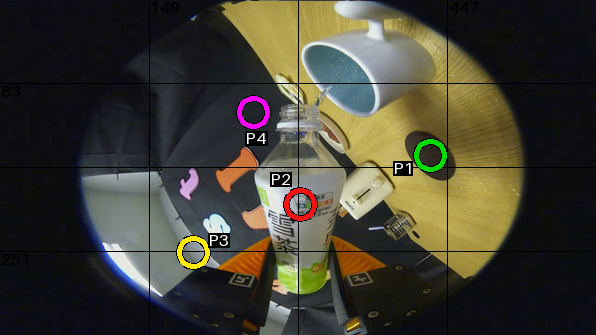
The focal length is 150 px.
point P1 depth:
16.2 centimeters
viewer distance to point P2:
7.9 centimeters
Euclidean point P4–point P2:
89.7 centimeters
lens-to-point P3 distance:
154.3 centimeters
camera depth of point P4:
80.9 centimeters
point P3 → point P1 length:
268.9 centimeters
